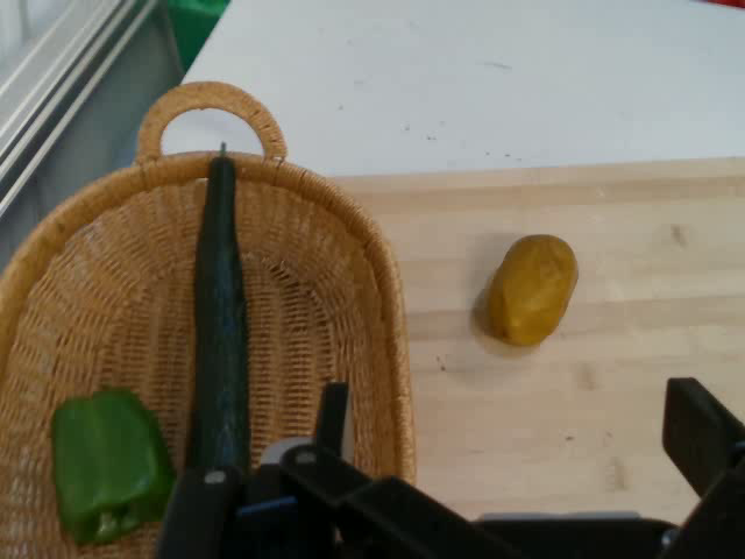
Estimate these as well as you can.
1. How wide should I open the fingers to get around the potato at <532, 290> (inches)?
2.2 in wide.
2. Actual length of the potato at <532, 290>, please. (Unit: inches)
Roughly 3.5 in.
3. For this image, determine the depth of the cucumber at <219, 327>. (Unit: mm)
Roughly 455 mm.
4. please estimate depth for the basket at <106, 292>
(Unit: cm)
Depth: 52.3 cm.
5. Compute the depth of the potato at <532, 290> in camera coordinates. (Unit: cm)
Roughly 49.8 cm.
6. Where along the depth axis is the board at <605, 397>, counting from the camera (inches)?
20.3 in.
